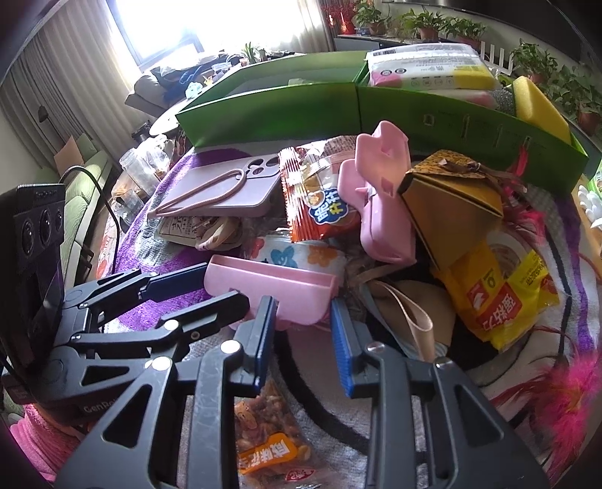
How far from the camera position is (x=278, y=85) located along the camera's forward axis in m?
0.369

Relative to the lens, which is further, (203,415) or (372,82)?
(372,82)

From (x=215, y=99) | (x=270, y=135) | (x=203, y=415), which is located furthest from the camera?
(x=215, y=99)

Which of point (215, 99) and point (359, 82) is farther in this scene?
point (215, 99)

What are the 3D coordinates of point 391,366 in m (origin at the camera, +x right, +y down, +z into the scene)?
(0.029, 0.040, 0.065)

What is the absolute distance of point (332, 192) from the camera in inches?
5.25

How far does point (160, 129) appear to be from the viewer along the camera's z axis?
0.877 meters

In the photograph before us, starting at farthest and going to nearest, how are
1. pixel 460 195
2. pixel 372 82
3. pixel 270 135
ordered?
pixel 270 135 → pixel 372 82 → pixel 460 195

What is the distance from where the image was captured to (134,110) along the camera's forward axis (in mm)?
1585

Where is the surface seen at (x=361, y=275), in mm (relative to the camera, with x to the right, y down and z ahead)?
(36, 18, 136)

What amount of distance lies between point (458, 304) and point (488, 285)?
0.074ft

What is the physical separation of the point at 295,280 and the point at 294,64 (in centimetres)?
40.7

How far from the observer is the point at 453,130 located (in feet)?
0.551

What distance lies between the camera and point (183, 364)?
6.9 cm

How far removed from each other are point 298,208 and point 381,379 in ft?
0.343

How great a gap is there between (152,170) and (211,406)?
756 mm

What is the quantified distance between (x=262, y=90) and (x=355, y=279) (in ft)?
0.720

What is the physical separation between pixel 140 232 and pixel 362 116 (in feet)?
0.973

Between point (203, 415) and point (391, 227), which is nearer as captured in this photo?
point (203, 415)

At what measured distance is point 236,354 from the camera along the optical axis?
0.236 ft

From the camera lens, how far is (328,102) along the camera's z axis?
203 mm

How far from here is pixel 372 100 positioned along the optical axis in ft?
0.607

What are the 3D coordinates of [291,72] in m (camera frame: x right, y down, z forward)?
(-0.021, -0.327, 0.348)
